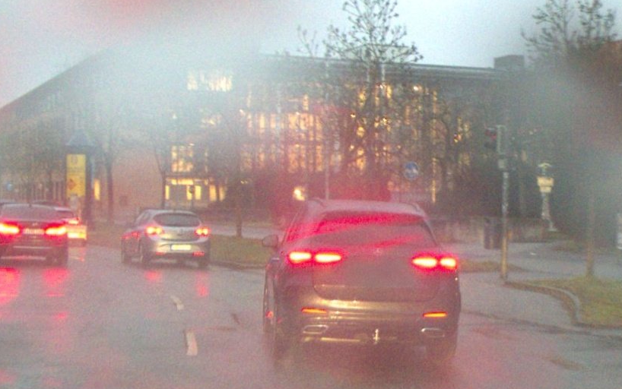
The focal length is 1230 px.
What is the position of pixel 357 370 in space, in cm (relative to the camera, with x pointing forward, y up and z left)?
(1137, -155, -43)

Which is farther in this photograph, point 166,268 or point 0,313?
point 166,268

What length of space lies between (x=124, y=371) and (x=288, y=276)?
1.73 metres

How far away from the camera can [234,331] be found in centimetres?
1138

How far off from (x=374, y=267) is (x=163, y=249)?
2134cm

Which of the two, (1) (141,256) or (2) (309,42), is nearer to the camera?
(1) (141,256)

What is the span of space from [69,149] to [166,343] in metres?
53.6

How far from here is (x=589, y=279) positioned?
23734 millimetres

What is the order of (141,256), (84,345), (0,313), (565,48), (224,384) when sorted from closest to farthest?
1. (224,384)
2. (84,345)
3. (0,313)
4. (565,48)
5. (141,256)

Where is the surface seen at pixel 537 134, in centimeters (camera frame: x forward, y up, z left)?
(4712, 226, -879)

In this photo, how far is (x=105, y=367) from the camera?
1185 centimetres

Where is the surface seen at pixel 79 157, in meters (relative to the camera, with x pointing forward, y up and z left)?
(66.51, 1.81, 11.97)

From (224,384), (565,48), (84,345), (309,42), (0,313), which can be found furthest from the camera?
(309,42)

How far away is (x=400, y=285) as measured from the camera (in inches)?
453

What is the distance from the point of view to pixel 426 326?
1151cm

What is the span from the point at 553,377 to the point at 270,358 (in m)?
2.63

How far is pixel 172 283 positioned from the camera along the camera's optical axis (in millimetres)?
32435

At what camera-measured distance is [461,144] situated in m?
11.5

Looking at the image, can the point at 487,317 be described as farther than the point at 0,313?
No

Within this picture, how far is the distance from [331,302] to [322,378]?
67 cm

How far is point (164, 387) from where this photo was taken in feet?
34.1

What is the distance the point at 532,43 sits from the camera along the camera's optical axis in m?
25.2

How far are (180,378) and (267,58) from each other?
40.6 metres
